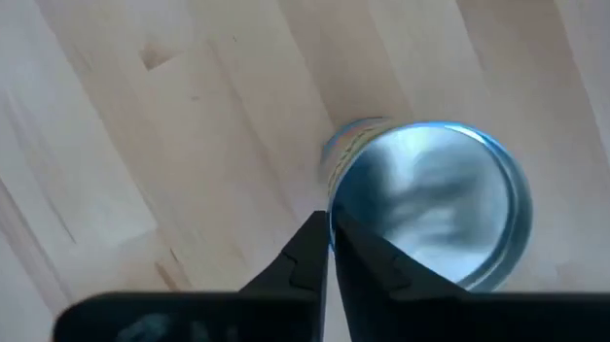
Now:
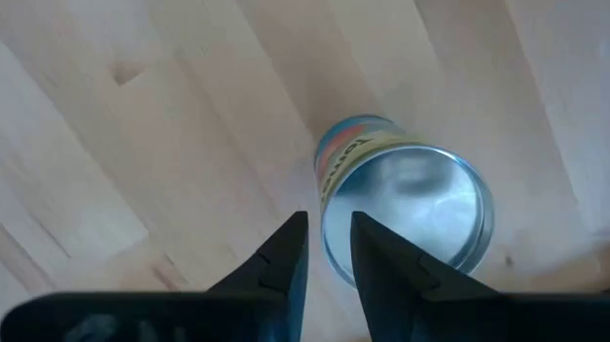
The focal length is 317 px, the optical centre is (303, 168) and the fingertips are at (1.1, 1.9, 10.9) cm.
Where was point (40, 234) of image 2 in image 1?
[50, 216]
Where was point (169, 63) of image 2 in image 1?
[200, 52]
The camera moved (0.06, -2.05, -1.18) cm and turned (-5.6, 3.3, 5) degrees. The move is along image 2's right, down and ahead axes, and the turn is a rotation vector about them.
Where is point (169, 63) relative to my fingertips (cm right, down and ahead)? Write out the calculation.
Match in image 1: (200, 52)
Lens distortion: small
Without the rotation = (200, 52) rotated by (5.6, -3.3, -5) degrees = (163, 23)
Parallax in y = 23 - 63 = -40 px
Pixels from centre = 23 - 168 = -145 px
Depth = (focal length * move down - pixels from centre * move ahead) / parallax = (317 * (-2.05) - (-145) * (-1.18)) / (-40) = (-649.85 - 171.1) / (-40) = -820.95 / (-40) = 20.5 cm
Right of the camera = (x - centre x) * depth / focal length = (169 - 303) * 20.5 / 317 = -8.7 cm
Down from the camera = (y - centre y) * depth / focal length = (63 - 168) * 20.5 / 317 = -6.8 cm
From the fingertips = (right, down, depth) - fingertips = (-8.7, -6.8, 20.5) - (1.1, 1.9, 10.9) = (-9.8, -8.7, 9.6) cm
Is that point where the fingertips would close? no
